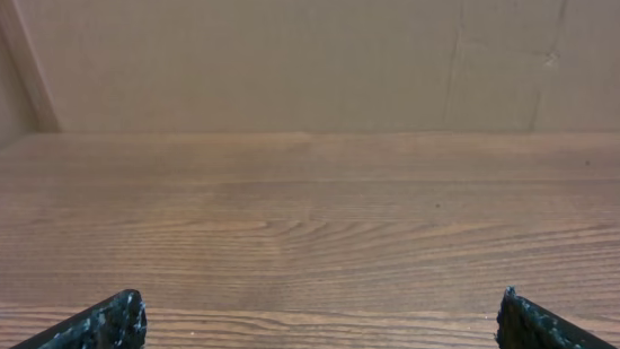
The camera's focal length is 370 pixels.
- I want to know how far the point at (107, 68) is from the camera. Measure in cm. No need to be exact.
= 60
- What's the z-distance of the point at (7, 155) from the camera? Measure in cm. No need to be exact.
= 60
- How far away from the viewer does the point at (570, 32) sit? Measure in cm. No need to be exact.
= 52
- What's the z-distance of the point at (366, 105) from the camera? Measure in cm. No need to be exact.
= 59
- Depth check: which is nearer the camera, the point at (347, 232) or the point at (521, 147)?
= point at (347, 232)
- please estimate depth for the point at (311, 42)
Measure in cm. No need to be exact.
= 56
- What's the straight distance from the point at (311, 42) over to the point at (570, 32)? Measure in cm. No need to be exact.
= 38
